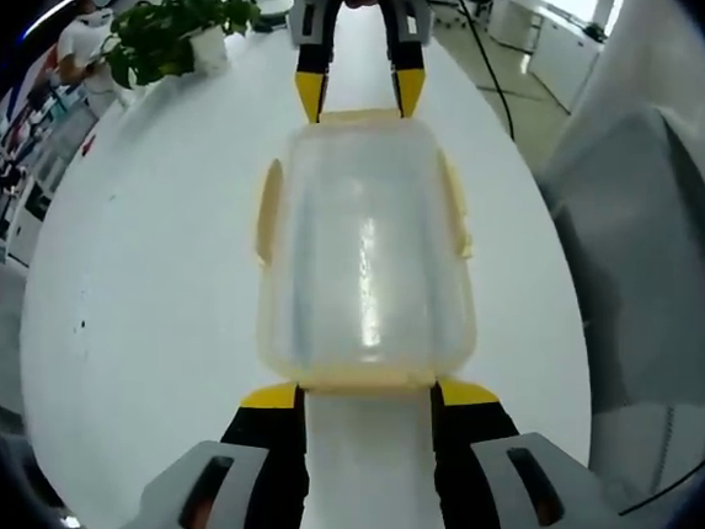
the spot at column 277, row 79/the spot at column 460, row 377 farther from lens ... spot at column 277, row 79
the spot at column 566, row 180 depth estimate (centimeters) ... 20.3
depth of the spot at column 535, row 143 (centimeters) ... 132.7
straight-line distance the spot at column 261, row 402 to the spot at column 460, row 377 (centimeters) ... 14.6
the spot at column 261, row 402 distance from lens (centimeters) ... 8.5
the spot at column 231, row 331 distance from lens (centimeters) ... 19.6
